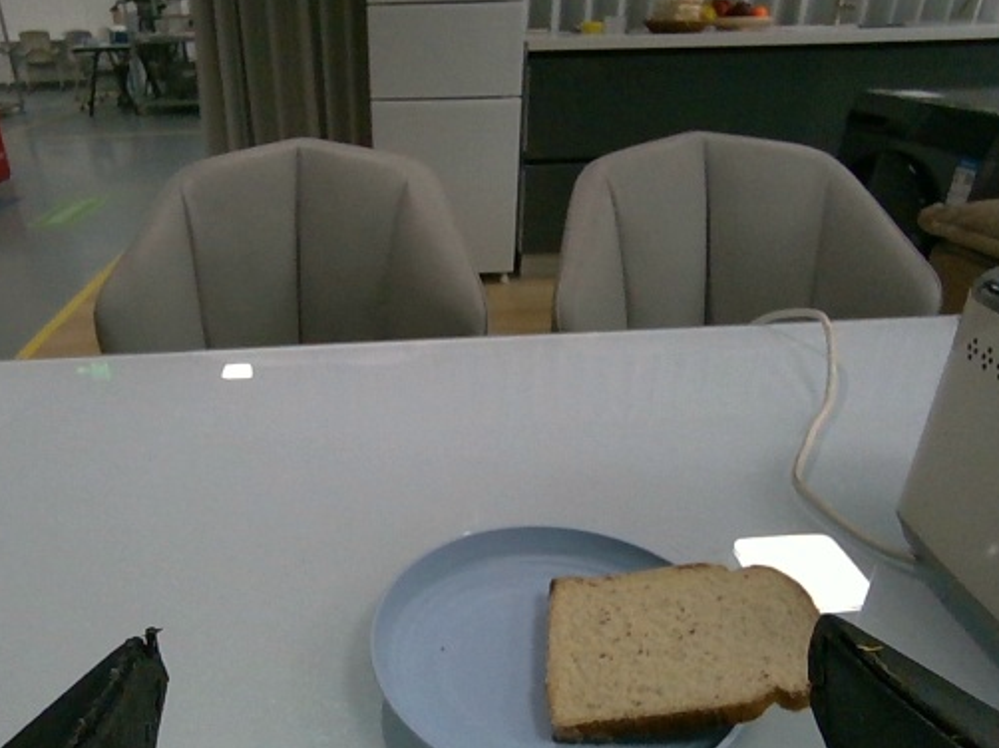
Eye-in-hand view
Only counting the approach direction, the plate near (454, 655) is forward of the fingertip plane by 25.1 centimetres.
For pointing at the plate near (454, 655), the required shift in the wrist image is down.
